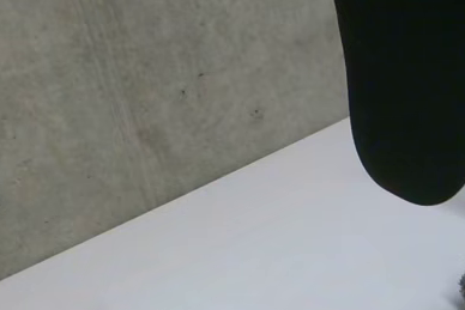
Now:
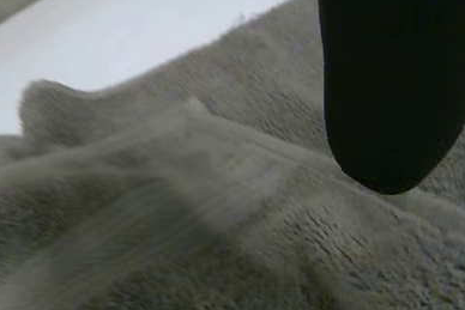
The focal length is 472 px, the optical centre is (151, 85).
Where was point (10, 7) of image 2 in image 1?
[187, 183]
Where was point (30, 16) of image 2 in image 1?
[207, 197]
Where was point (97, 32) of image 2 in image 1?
[282, 245]
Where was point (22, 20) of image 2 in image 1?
[199, 201]
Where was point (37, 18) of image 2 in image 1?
[215, 203]
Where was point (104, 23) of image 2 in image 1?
[289, 234]
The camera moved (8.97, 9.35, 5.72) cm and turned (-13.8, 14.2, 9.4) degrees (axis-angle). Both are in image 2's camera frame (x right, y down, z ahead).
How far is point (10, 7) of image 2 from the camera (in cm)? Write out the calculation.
In image 1: (187, 183)
Lens distortion: small
Corrected for the turn = (187, 183) rotated by (13.8, -14.2, -9.4) degrees = (76, 71)
Disparity in x = 76 − 10 = 66 px
Pixels from centre = 76 − 151 = -75 px
Depth = (focal length × move right − pixels from centre × move ahead) / disparity = (472 × 8.97 − (-75) × 5.72) / 66 = (4233.84 − (-429)) / 66 = 4662.84 / 66 = 70.6 cm
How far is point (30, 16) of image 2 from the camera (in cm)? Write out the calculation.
In image 1: (207, 197)
Lens distortion: small
Corrected for the turn = (207, 197) rotated by (13.8, -14.2, -9.4) degrees = (97, 80)
Disparity in x = 97 − 30 = 67 px
Pixels from centre = 97 − 151 = -54 px
Depth = (focal length × move right − pixels from centre × move ahead) / disparity = (472 × 8.97 − (-54) × 5.72) / 67 = (4233.84 − (-308.88)) / 67 = 4542.72 / 67 = 67.8 cm
